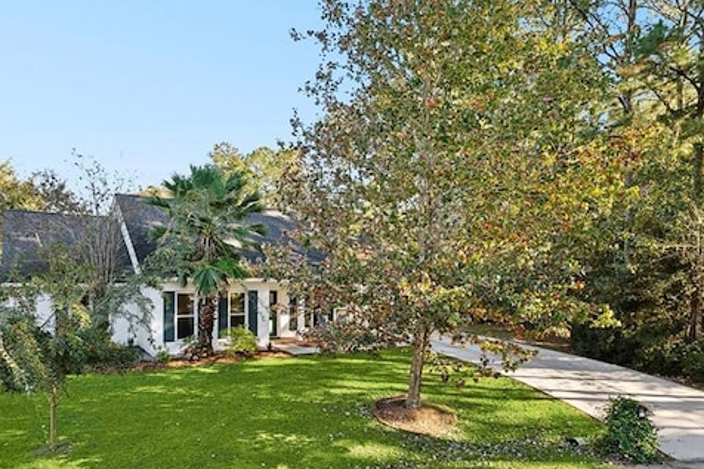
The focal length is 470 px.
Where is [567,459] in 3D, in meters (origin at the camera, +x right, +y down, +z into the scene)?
(3.68, 3.82, 8.06)

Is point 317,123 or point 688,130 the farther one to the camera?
point 688,130

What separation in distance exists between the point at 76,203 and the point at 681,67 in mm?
21183

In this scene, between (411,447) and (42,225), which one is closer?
(411,447)

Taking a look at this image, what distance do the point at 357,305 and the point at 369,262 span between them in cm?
96

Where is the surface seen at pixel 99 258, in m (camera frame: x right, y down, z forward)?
(-8.85, 0.80, 16.74)

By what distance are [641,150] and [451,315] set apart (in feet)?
28.4

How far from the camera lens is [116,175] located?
18.8 m

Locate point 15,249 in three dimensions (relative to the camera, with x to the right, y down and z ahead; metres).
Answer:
(-12.86, 0.53, 18.30)

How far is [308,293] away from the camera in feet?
30.4

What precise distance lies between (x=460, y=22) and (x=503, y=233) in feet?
13.1

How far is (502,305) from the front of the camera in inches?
321

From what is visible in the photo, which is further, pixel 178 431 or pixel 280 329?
pixel 280 329

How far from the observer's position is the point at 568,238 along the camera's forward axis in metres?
8.95

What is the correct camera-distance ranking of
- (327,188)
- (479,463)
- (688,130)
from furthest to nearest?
(688,130)
(327,188)
(479,463)

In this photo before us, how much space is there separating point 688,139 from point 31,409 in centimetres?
1775

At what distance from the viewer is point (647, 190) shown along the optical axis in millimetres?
13006

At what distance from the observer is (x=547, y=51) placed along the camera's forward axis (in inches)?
334

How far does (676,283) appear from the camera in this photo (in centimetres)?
1349

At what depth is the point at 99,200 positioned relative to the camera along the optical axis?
17.8 metres

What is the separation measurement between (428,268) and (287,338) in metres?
13.3

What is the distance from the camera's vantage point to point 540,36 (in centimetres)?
899

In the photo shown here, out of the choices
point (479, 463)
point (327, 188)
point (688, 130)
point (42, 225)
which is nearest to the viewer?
point (479, 463)
